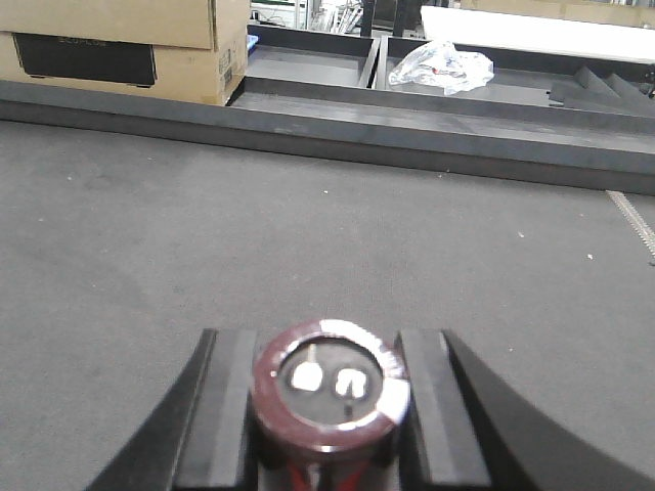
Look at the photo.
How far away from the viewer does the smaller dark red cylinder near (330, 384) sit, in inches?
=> Roughly 3.6 inches.
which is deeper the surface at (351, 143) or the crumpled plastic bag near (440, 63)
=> The crumpled plastic bag near (440, 63).
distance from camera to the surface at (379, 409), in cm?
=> Roughly 8.7 centimetres.
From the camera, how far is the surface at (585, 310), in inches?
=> Roughly 25.2 inches.
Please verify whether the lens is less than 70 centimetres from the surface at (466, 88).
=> No.
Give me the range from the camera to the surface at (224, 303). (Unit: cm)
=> Roughly 60.4 centimetres.
